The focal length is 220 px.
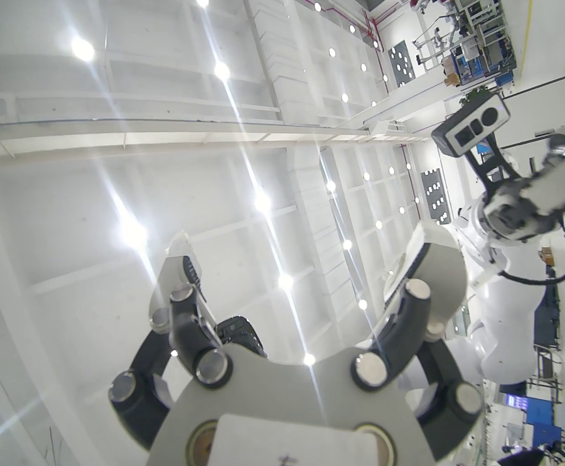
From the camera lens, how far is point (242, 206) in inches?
125.45

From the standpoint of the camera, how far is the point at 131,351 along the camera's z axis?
2.160 m

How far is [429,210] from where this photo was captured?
6.749 metres

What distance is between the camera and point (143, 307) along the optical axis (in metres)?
2.296

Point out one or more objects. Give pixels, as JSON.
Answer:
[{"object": "white panelled ceiling", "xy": [131, 151]}]

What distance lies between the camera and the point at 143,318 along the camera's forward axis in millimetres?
2293

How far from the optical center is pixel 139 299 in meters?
2.295

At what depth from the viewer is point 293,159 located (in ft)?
12.105

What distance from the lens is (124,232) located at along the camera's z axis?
86.54 inches

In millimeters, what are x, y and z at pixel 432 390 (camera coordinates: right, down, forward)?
(60, 63, 85)
